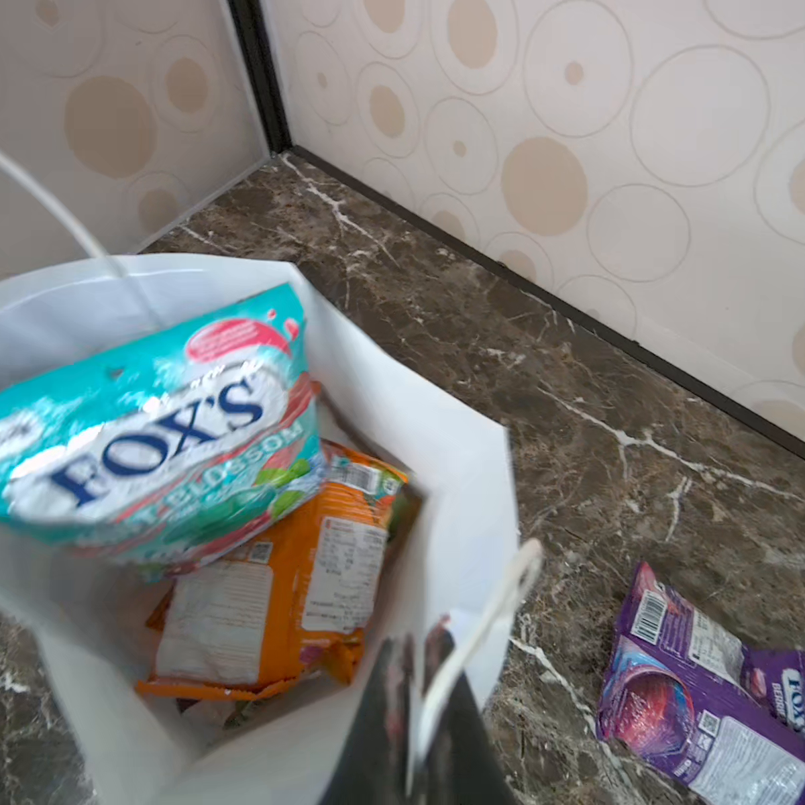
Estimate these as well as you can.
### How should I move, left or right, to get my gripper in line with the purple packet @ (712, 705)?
right

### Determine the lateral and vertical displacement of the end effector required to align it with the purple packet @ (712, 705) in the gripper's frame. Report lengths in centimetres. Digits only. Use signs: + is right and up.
21.1, -23.7

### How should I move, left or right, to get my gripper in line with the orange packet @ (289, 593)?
left

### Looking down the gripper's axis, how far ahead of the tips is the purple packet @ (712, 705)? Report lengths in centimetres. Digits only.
13.5

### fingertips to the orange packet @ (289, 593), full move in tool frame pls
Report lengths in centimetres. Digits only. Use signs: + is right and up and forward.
-5.3, -6.3, 7.1

